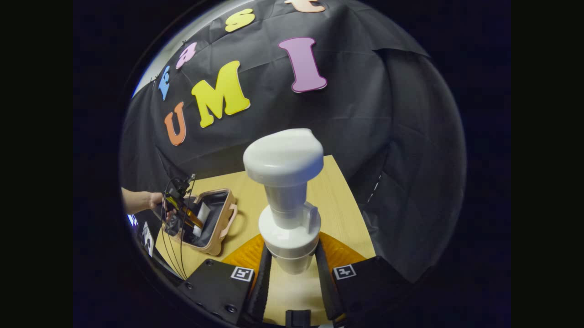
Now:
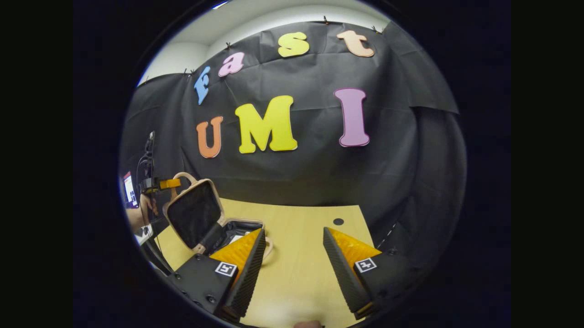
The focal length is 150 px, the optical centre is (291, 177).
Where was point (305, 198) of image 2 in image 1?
hidden
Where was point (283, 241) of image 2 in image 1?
[251, 206]
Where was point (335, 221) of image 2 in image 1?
hidden
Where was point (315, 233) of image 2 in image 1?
hidden
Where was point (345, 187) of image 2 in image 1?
hidden
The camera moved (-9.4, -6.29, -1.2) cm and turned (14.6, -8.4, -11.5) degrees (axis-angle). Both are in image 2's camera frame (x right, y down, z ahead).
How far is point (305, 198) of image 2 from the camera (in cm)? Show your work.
Match in image 1: hidden, so can't triangulate
Depth ≈ 87.5 cm
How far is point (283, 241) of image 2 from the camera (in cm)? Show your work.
Match in image 1: (251, 206)
Lens distortion: too large to triangulate
Depth ≈ 59.8 cm
